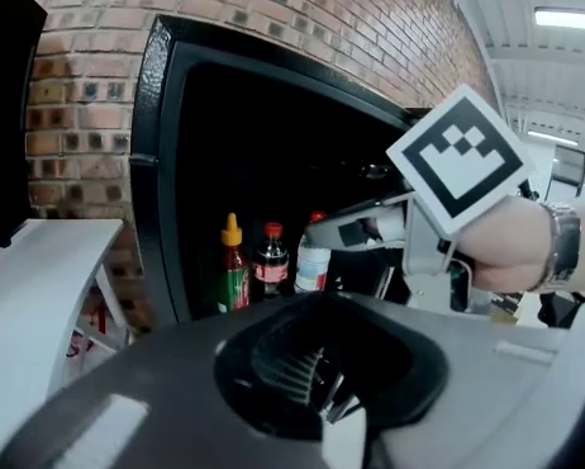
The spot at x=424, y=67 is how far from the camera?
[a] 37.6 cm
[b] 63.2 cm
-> b
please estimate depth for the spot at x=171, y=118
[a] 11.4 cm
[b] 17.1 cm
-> a
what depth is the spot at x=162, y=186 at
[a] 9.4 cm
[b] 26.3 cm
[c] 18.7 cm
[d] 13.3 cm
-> d
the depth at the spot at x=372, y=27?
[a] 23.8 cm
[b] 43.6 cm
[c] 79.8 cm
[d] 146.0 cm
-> b
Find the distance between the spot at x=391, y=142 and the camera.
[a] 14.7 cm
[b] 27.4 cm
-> b
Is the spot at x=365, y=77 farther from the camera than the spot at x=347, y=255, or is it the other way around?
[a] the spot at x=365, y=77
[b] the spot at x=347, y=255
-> a
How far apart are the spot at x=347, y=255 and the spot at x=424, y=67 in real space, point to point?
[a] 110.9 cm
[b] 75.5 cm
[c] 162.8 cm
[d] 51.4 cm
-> a
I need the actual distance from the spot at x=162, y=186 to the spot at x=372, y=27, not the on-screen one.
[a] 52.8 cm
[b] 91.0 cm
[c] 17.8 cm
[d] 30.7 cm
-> b
